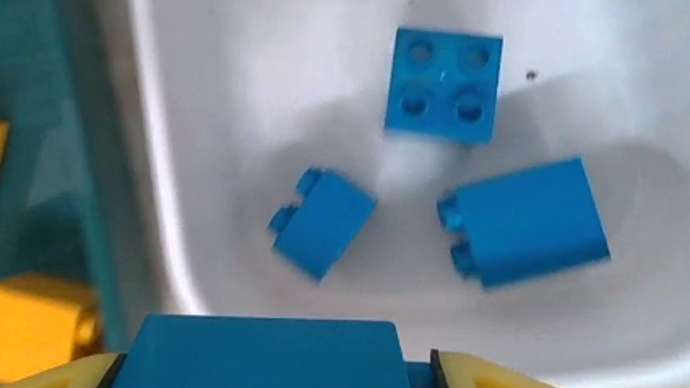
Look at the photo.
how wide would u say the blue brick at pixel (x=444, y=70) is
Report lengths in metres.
Roughly 0.031 m.
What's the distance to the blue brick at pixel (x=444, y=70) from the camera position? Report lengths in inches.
Approximately 7.5 in.
